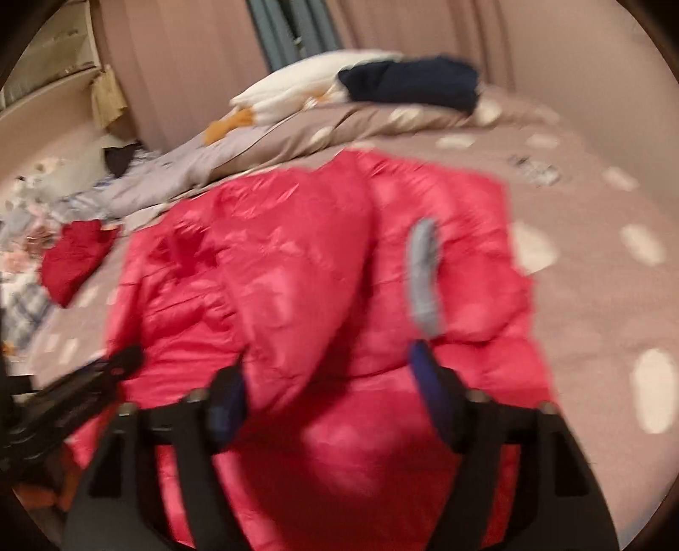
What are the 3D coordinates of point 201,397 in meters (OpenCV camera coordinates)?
(-0.045, 0.038, 0.070)

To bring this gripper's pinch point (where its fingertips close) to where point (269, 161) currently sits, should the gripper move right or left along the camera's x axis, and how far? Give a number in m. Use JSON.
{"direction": "left", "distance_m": 0.158}

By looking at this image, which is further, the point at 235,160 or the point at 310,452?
the point at 235,160

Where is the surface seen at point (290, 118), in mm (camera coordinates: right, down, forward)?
(-109, -358, 499)

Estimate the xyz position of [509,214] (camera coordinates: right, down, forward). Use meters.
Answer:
(0.185, -0.071, 0.235)

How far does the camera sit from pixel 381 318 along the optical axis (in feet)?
0.463

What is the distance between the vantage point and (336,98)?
0.601 metres

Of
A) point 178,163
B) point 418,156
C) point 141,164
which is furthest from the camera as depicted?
point 141,164

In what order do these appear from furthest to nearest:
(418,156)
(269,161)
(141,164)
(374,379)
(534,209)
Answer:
1. (141,164)
2. (269,161)
3. (418,156)
4. (534,209)
5. (374,379)

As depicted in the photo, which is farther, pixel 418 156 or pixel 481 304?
pixel 418 156

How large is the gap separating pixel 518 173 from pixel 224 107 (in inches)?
59.49

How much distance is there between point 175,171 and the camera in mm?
703

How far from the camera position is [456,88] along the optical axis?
1.358 feet

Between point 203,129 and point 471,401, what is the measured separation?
5.700 feet

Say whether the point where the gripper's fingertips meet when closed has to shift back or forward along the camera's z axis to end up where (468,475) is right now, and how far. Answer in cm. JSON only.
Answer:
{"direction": "back", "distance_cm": 8.7}

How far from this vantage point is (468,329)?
0.435 feet

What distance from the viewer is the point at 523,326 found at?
5.27 inches

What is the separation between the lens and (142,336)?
0.170 metres

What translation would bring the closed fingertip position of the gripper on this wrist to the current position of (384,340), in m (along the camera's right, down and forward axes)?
(0.022, -0.004, 0.006)

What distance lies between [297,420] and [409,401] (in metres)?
0.058

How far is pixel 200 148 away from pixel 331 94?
2.149 feet

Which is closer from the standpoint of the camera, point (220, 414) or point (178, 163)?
point (220, 414)

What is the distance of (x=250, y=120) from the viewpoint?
0.657 metres

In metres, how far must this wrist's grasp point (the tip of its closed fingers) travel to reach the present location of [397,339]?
0.030

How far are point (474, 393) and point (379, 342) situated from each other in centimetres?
6.8

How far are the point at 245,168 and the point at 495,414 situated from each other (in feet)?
2.080

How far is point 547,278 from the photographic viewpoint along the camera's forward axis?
0.168m
